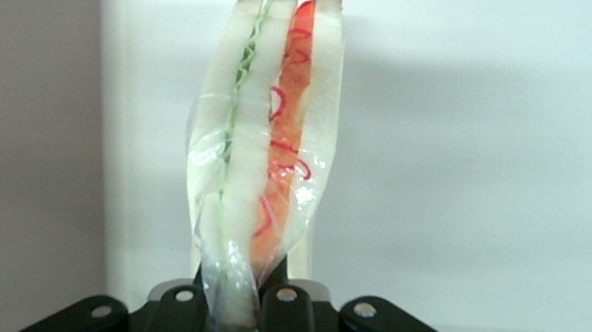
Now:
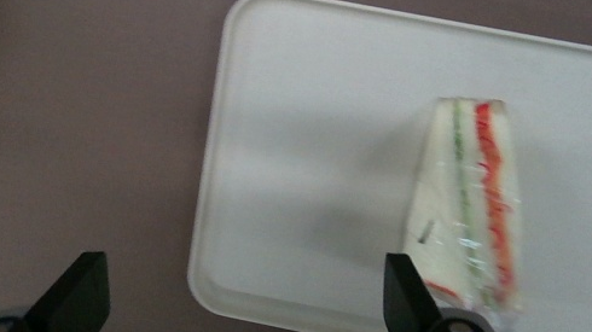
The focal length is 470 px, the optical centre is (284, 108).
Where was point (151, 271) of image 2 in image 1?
[68, 296]
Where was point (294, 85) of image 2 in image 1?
[212, 46]
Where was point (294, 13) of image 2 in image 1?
out of view
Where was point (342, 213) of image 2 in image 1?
hidden
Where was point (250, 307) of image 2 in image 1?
hidden
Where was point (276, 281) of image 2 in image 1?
hidden
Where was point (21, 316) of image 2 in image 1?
on the gripper
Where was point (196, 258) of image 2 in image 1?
[120, 277]
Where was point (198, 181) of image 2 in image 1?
[108, 183]
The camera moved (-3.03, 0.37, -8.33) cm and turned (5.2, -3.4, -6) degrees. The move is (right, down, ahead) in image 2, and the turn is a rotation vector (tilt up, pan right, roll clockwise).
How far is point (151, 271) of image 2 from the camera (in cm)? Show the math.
In image 1: (68, 296)
Lens distortion: small
Without the rotation = (68, 296) rotated by (-5.2, 3.4, 6) degrees = (73, 319)
Parallax in x = 73 − 151 = -78 px
Pixels from centre = 73 − 284 = -211 px
Depth = (focal length × move right − pixels from centre × move ahead) / parallax = (470 × (-3.03) − (-211) × (-8.33)) / (-78) = (-1424.1 − 1757.63) / (-78) = -3181.73 / (-78) = 40.8 cm
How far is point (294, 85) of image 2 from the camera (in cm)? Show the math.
In image 1: (212, 46)
Lens distortion: small
Without the rotation = (212, 46) rotated by (-5.2, 3.4, 6) degrees = (245, 84)
Parallax in x = 245 − 294 = -49 px
Pixels from centre = 245 − 284 = -39 px
Depth = (focal length × move right − pixels from centre × move ahead) / parallax = (470 × (-3.03) − (-39) × (-8.33)) / (-49) = (-1424.1 − 324.87) / (-49) = -1748.97 / (-49) = 35.7 cm
